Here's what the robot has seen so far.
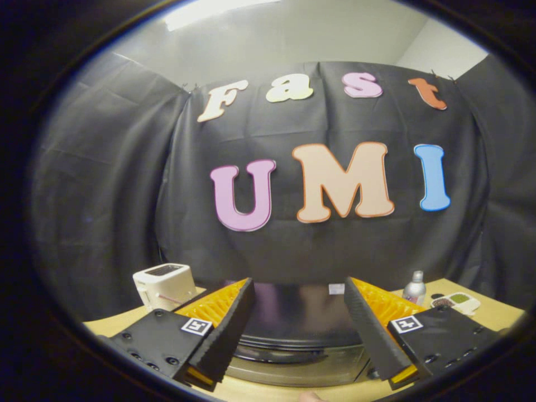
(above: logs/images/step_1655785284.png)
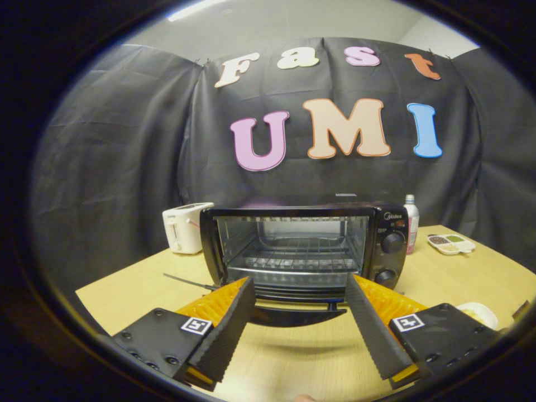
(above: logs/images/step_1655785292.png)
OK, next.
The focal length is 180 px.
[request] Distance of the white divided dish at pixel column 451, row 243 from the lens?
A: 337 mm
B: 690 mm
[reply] A
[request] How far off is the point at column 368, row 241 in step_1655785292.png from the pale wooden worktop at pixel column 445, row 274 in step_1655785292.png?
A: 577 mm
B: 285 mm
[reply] B
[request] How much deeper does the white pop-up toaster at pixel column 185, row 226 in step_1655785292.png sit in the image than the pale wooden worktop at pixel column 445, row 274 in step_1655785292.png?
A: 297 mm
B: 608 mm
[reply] A
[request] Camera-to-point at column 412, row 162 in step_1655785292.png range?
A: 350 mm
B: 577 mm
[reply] B
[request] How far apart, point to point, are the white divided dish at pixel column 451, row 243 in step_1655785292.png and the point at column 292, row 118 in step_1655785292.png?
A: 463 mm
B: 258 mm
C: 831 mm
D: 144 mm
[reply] C
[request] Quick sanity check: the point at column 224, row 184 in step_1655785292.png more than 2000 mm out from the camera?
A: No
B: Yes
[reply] A
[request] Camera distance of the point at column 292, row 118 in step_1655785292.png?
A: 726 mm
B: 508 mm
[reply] A
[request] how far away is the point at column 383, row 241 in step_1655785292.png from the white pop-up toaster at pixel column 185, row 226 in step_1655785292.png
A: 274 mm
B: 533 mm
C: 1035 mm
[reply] B
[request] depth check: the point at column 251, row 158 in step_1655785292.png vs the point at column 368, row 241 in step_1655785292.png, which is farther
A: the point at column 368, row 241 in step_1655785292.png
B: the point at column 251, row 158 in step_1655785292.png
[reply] B
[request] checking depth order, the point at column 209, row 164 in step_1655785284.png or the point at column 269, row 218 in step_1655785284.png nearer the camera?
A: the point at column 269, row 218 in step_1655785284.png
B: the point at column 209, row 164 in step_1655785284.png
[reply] A
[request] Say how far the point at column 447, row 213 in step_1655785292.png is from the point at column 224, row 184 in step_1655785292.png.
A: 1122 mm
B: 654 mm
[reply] A
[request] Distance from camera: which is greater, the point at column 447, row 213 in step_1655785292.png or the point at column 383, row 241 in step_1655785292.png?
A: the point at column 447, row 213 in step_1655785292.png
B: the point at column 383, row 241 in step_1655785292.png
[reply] A
